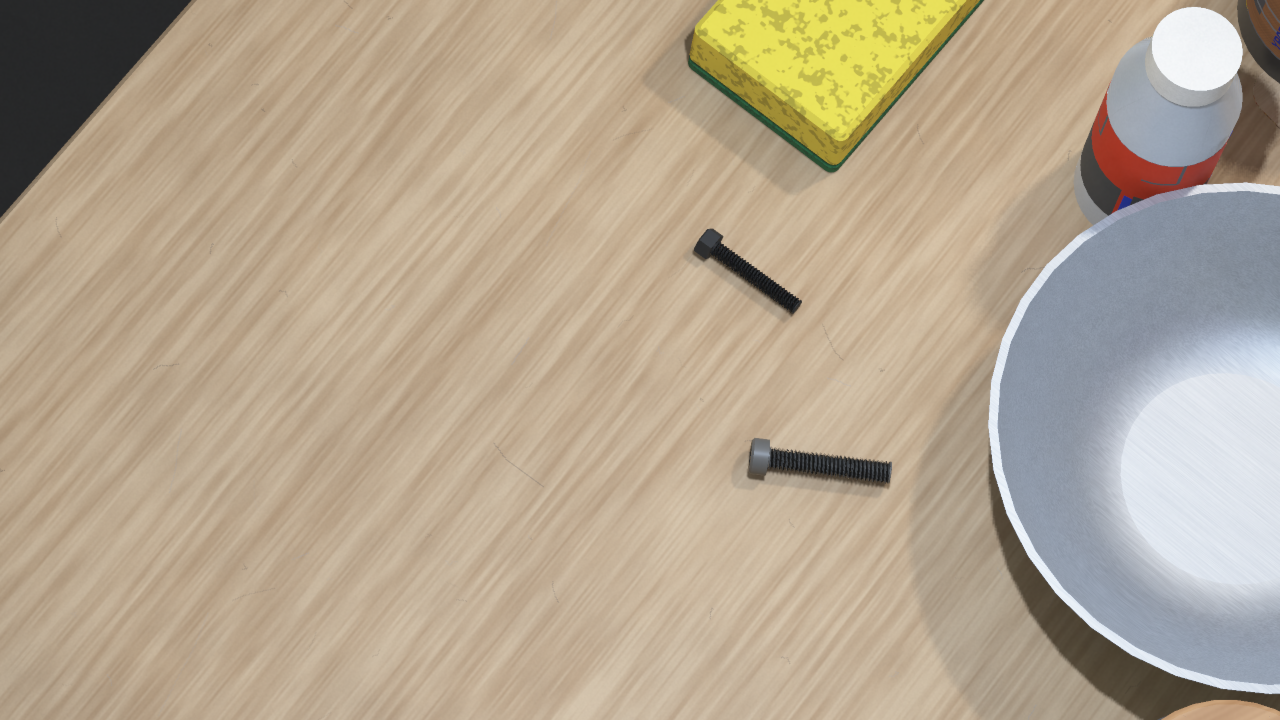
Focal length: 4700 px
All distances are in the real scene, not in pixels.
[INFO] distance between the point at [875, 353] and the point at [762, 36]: 0.1 m
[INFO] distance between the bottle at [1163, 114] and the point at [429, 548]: 0.3 m
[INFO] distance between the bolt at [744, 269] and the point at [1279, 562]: 0.2 m
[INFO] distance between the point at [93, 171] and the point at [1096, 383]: 0.4 m
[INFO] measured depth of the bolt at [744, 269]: 1.6 m
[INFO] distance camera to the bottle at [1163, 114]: 1.6 m
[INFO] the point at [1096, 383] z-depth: 1.6 m
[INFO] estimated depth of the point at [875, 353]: 1.6 m
